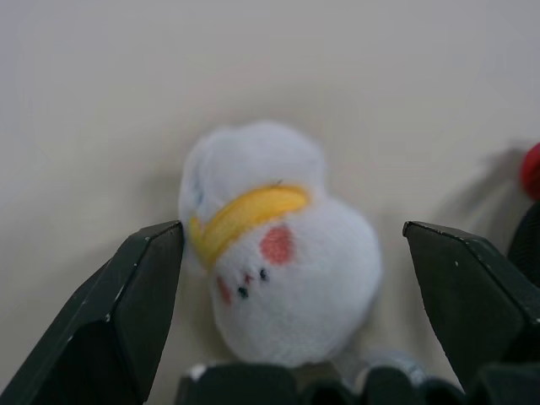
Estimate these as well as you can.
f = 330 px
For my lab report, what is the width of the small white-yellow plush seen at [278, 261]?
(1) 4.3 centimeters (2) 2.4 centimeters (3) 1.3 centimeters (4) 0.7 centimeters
(1)

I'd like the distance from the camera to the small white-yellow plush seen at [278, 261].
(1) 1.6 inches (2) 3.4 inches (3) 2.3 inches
(2)

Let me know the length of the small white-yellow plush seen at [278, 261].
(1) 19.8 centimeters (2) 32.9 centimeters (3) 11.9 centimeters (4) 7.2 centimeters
(4)

